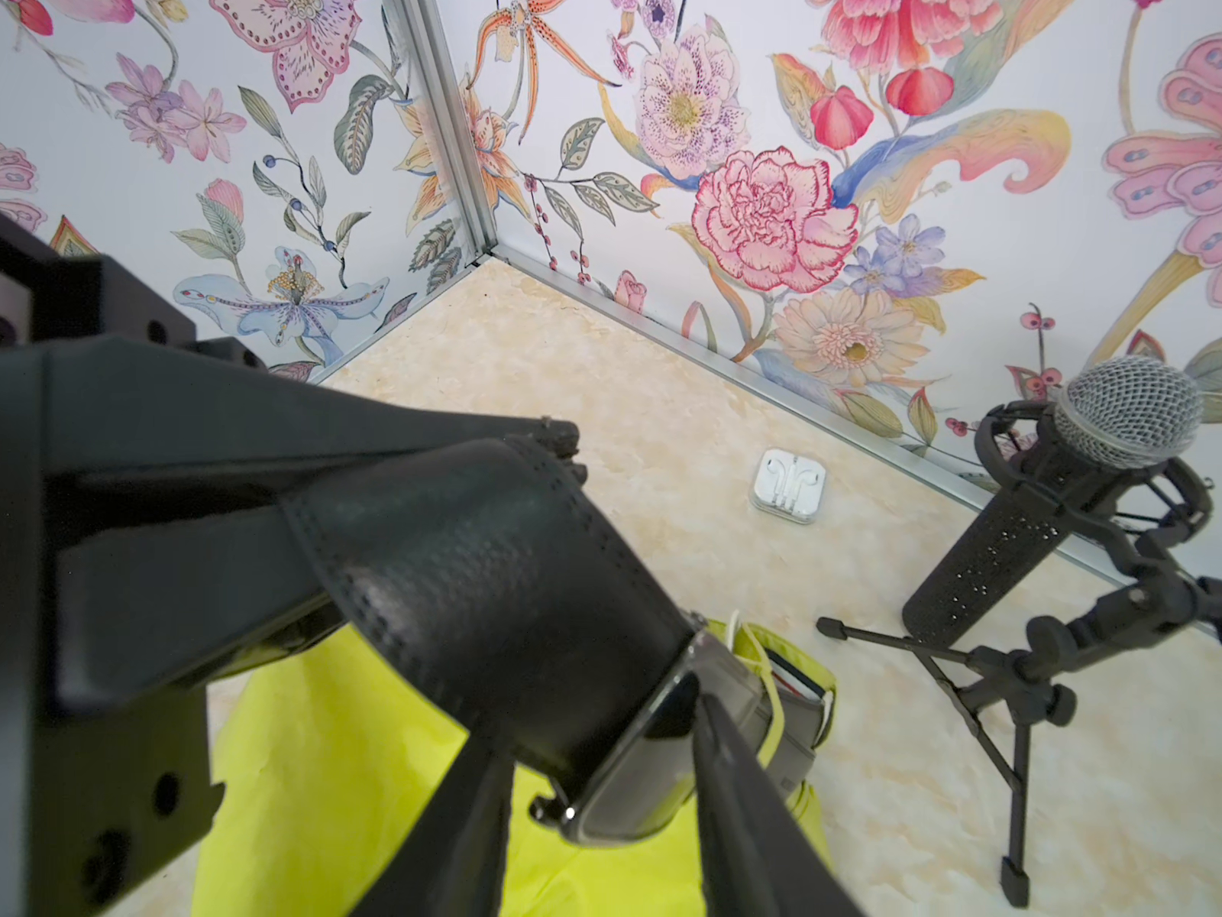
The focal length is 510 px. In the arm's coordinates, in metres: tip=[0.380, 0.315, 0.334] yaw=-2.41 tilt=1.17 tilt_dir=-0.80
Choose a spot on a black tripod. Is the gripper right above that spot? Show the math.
Black tripod: at (1150, 609)
Spot straight below the gripper: (605, 732)
Offset right in the image ≈ 0.222 m
Offset up in the image ≈ 0.069 m
Image right, in the arm's axes = (cos(yaw), sin(yaw)) = (cos(-2.41), sin(-2.41)) = (-0.744, -0.668)
Image up, in the arm's axes = (-sin(yaw), cos(yaw)) = (0.668, -0.744)
Move = offset right × image right + offset up × image up = 0.222 × (-0.744, -0.668) + 0.069 × (0.668, -0.744) = (-0.119, -0.200) m
Target = tip + move = (0.380, 0.315) + (-0.119, -0.200) = (0.261, 0.115) m
Length of the move = √((-0.119)² + (-0.200)²) = 0.233 m
Lined up (within 0.02 m)? 0.233 ≥ 0.02, so no
